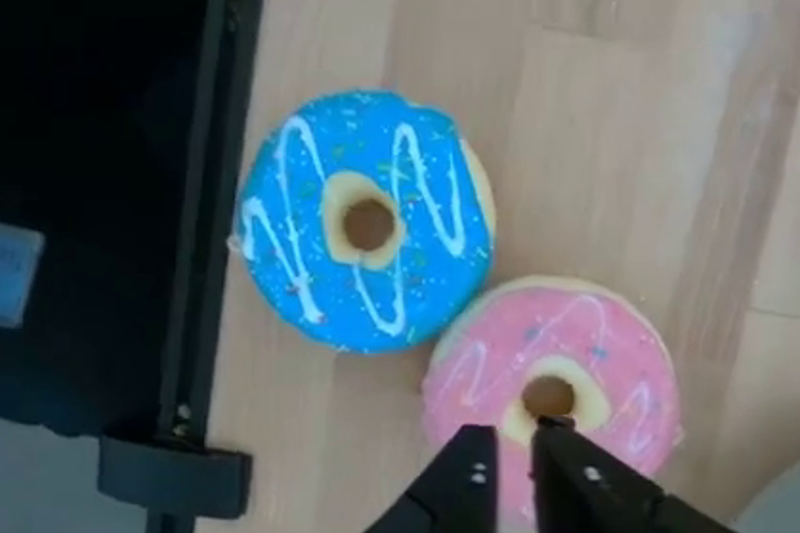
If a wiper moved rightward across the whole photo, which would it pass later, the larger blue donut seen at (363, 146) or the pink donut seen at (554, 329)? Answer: The pink donut
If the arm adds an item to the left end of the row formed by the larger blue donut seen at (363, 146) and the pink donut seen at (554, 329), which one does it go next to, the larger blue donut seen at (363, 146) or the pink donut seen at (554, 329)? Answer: The larger blue donut
